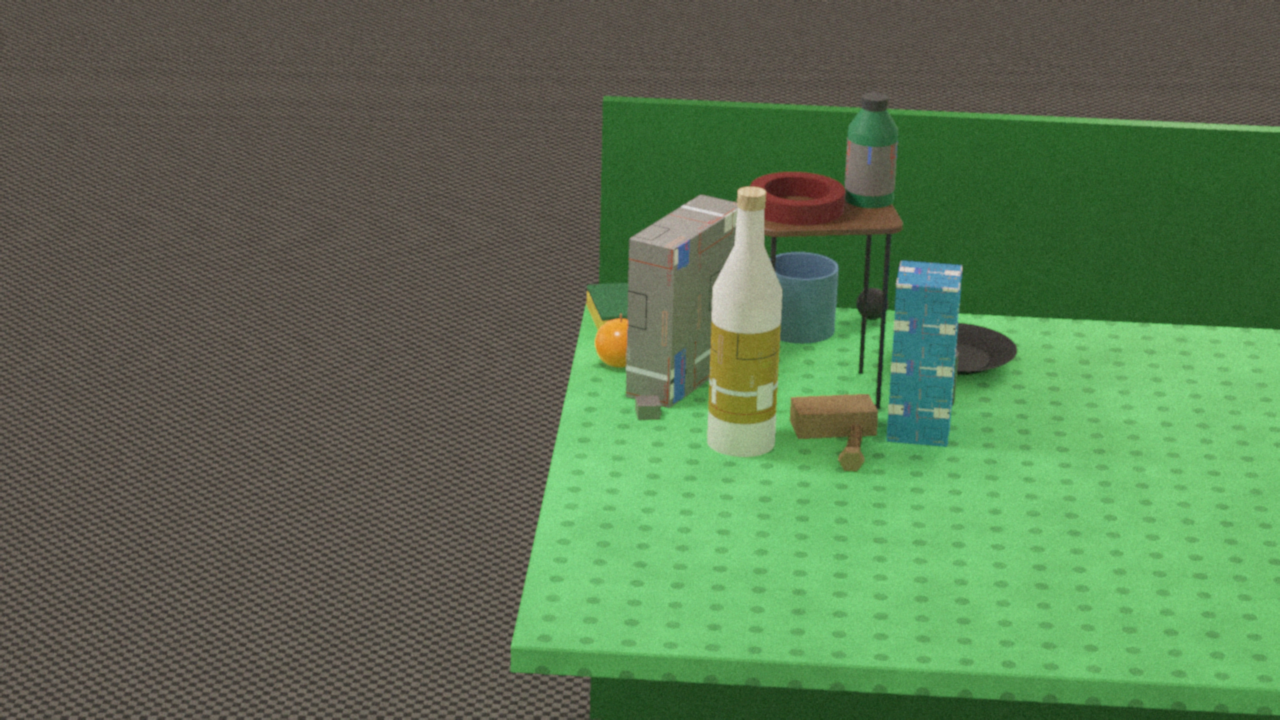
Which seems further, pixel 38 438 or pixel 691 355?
pixel 38 438

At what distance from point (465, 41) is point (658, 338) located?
3958 millimetres

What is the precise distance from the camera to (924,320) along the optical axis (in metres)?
3.287

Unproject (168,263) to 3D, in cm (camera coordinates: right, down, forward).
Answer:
(-93.7, -19.2, 590.4)

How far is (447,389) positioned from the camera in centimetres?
539.0

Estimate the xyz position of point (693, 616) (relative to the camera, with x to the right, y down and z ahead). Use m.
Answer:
(0.054, 0.257, 2.971)

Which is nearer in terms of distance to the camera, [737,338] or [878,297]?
[737,338]

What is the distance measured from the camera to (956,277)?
3.296m

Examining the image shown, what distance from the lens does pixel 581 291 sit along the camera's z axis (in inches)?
229.38

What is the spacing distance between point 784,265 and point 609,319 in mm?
231

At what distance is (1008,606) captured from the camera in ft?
9.864

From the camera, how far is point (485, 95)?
271.14 inches

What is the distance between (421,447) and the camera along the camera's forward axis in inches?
203.39

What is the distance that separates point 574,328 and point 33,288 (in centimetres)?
106.2

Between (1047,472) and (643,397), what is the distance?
0.469m

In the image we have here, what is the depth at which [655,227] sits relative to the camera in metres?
3.397

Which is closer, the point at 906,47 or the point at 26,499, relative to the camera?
the point at 26,499
